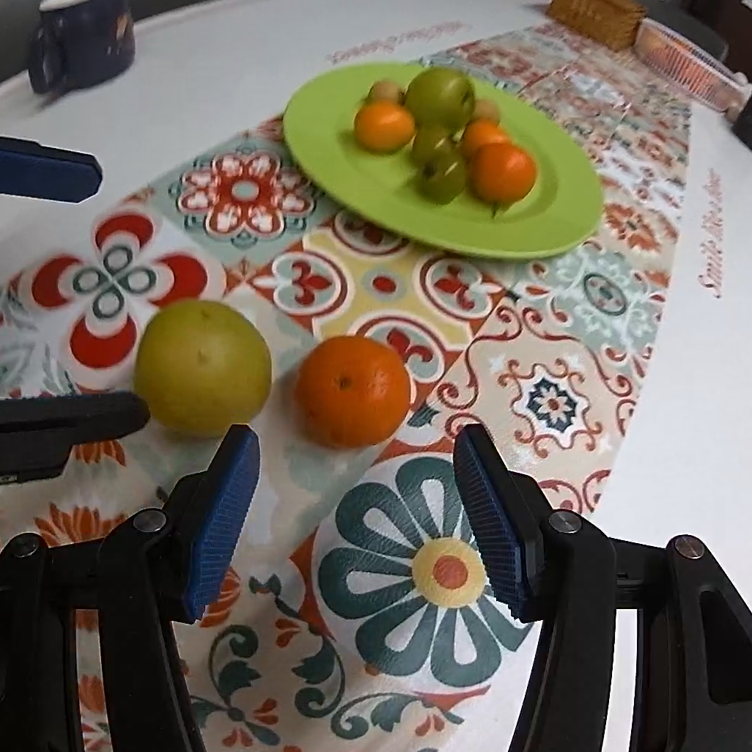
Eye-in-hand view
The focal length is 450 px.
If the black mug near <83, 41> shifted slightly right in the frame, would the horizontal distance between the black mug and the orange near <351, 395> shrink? yes
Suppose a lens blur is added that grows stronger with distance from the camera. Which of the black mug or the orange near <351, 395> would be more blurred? the black mug
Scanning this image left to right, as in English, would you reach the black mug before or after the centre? before
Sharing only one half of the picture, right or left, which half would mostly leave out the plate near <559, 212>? left
